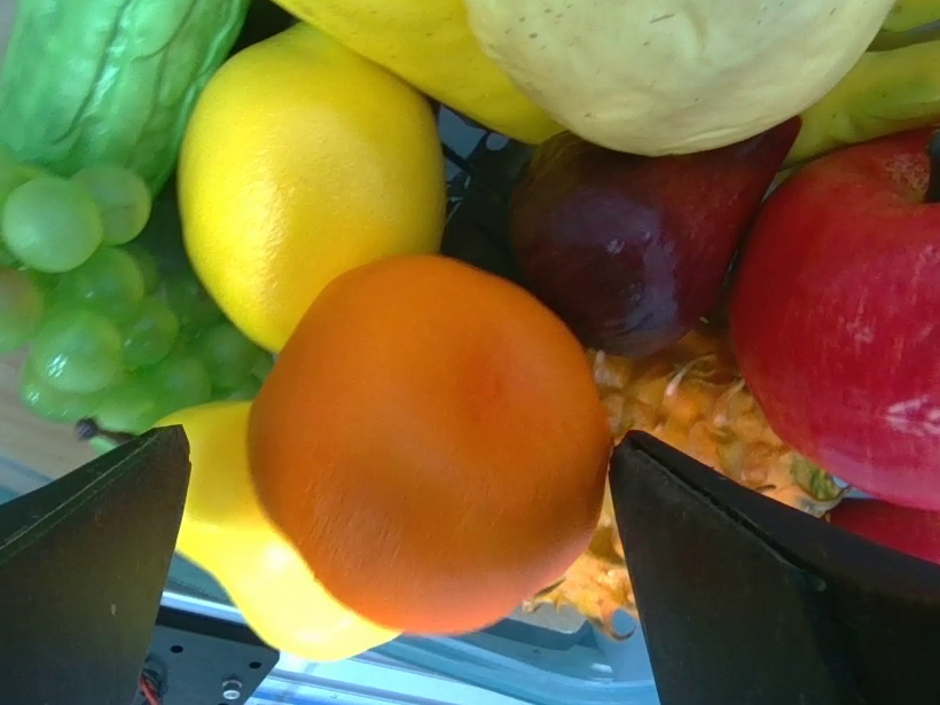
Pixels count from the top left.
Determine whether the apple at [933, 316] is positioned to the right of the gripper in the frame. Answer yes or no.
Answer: yes
